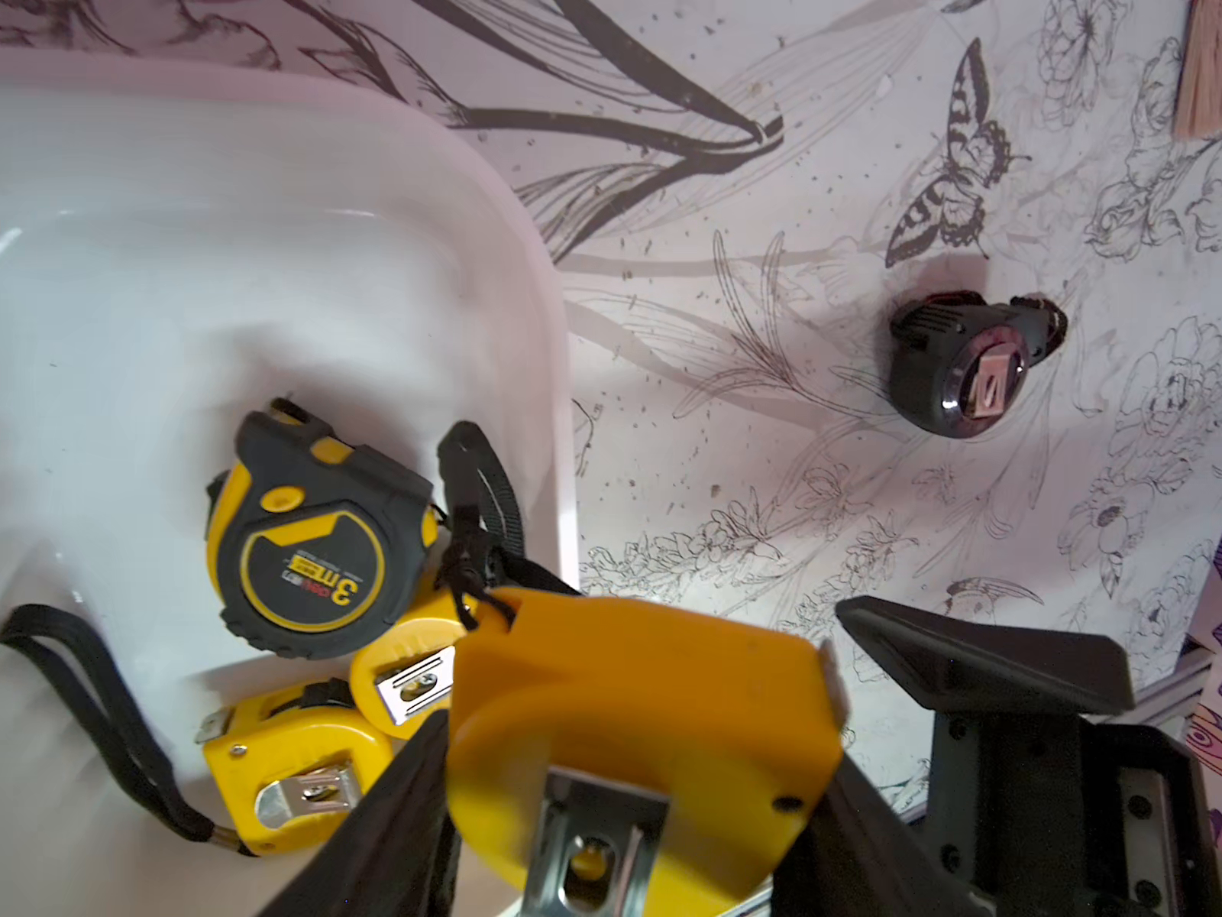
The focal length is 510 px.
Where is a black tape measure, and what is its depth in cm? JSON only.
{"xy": [324, 529], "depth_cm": 14.8}
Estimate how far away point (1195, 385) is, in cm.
35.0
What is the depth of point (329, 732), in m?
0.182
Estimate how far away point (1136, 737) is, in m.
0.159
